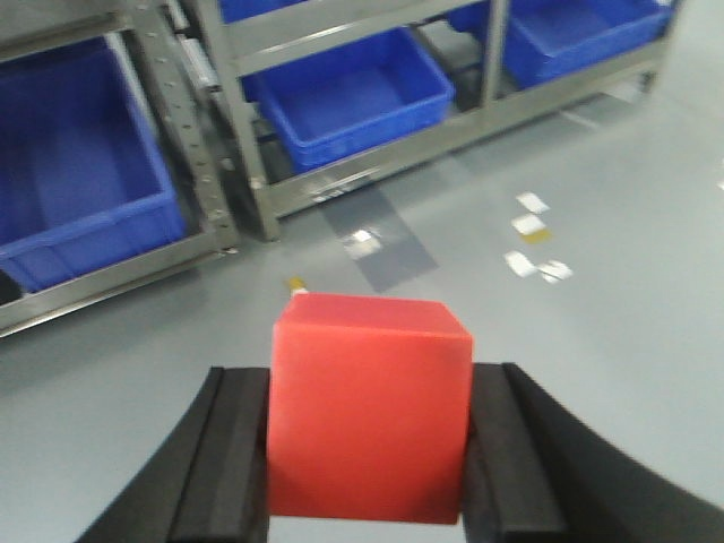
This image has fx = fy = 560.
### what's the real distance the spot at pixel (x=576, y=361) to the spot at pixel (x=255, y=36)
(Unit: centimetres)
91.9

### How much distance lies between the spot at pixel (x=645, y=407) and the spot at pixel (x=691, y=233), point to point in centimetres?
47.9

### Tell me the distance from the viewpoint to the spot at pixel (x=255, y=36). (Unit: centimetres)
110.8

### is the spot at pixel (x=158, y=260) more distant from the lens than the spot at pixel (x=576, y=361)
Yes.

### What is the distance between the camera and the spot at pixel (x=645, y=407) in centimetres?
111.6

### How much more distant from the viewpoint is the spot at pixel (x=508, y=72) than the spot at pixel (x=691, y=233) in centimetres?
34.3

